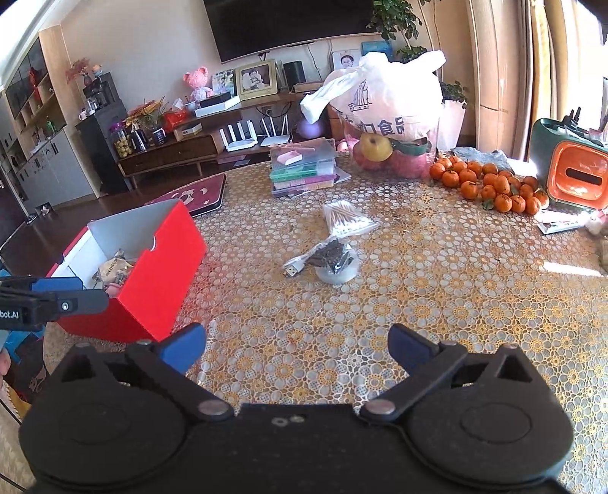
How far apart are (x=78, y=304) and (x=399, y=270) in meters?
0.360

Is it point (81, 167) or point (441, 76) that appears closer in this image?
point (441, 76)

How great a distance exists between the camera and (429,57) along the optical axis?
43.7cm

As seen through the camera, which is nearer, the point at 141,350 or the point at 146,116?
the point at 141,350

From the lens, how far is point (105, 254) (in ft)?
1.754

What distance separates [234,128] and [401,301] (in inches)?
78.04

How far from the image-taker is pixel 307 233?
0.468 m

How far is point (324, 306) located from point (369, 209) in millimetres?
219

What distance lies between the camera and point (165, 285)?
369 millimetres

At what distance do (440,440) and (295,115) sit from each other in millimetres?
2041

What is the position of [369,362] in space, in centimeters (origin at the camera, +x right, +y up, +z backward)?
(7.5, -10.8, -28.0)

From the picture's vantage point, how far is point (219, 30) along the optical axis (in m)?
1.464

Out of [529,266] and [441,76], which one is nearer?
[529,266]

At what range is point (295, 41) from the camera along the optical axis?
57.95 inches

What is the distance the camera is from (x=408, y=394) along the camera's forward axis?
0.198 ft

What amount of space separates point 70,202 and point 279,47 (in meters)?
3.313

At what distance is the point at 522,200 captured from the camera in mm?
377

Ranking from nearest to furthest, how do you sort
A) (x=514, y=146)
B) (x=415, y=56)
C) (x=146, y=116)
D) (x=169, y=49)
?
(x=514, y=146) < (x=415, y=56) < (x=169, y=49) < (x=146, y=116)

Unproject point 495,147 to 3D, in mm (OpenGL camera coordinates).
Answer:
(1156, 658, -1271)

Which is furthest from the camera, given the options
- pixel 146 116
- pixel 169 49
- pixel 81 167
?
pixel 81 167

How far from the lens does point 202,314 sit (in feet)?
1.244

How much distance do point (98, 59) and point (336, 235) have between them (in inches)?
121.50

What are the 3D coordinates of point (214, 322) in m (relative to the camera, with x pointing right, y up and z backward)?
(-0.113, -0.084, -0.366)
